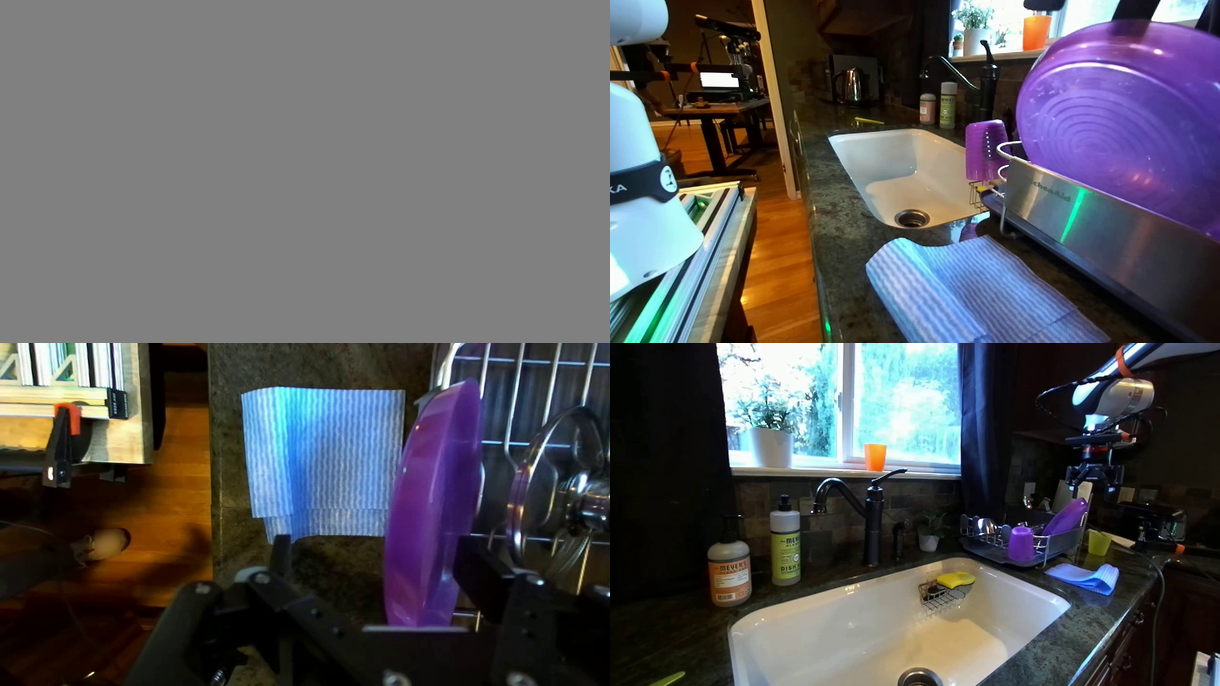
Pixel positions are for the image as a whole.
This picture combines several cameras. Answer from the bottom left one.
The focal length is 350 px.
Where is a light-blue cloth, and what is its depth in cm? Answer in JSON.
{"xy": [333, 457], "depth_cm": 38.5}
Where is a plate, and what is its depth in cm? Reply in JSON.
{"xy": [423, 509], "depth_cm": 16.6}
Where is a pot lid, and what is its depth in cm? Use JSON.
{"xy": [523, 481], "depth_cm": 25.7}
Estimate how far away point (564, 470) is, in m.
0.316
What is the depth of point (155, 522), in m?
1.395
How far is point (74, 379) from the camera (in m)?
0.448
